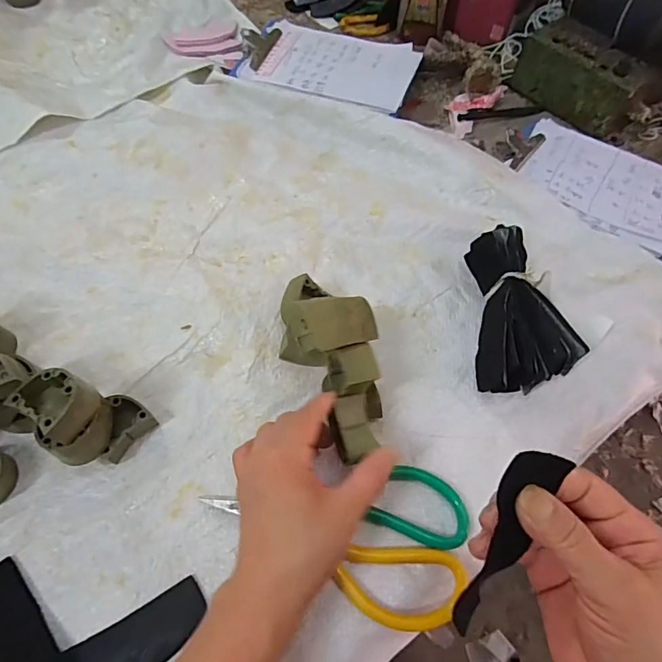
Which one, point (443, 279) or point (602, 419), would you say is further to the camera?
point (443, 279)

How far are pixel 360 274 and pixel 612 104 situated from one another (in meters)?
0.377

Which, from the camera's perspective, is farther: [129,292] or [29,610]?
[129,292]

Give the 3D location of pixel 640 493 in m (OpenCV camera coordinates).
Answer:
(0.704, 0.370, 1.037)

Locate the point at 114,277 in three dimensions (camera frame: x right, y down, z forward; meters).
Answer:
(-0.209, -0.052, 0.440)

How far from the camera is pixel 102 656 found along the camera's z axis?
29.3cm

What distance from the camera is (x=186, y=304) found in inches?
16.54

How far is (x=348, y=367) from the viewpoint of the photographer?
326 mm

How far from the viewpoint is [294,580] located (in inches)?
10.16

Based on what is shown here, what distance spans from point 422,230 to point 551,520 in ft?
1.041

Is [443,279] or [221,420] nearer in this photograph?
[221,420]

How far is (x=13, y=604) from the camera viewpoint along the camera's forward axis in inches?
12.08

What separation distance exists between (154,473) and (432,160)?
41.9 centimetres

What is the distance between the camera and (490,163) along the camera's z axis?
49.4cm

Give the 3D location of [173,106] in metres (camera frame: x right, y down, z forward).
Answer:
(-0.191, -0.272, 0.552)

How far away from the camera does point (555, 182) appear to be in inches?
20.28

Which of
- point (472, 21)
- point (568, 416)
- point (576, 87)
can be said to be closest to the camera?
point (568, 416)

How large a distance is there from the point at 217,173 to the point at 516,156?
34.9 centimetres

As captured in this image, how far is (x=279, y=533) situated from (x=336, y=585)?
0.273 ft

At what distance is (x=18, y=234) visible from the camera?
17.99 inches

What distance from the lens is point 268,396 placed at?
1.265ft

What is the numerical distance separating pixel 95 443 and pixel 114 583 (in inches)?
3.79

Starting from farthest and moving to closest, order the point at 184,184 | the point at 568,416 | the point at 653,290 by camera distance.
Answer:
the point at 184,184
the point at 653,290
the point at 568,416
